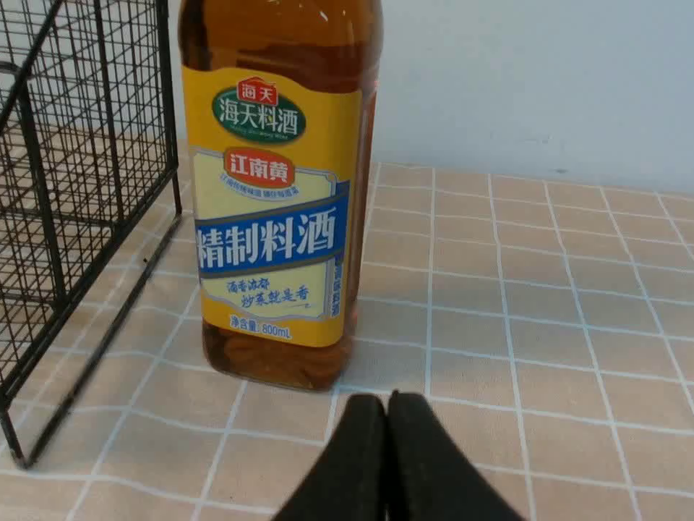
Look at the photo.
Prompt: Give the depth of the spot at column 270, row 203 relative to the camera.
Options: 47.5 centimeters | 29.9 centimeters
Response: 29.9 centimeters

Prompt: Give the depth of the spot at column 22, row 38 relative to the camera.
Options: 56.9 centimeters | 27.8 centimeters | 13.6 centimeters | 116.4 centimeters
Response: 56.9 centimeters

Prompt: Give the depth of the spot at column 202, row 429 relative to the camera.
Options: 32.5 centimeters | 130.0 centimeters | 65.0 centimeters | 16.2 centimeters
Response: 32.5 centimeters

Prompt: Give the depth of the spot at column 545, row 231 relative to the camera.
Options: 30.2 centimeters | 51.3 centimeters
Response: 51.3 centimeters

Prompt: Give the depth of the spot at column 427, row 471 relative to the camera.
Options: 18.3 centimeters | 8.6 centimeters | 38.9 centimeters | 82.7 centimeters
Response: 8.6 centimeters

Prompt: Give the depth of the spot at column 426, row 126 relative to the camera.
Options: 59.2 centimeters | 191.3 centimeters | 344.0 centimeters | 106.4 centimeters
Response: 59.2 centimeters

